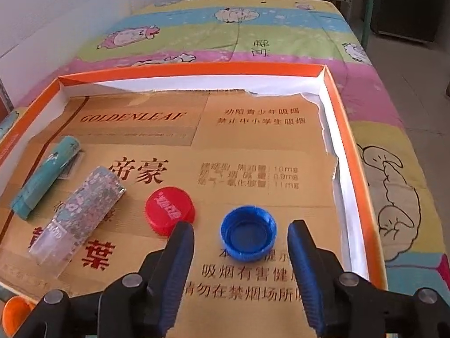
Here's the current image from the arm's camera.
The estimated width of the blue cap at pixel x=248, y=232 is 3.1 cm.
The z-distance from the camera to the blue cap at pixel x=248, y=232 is 15.1 cm.
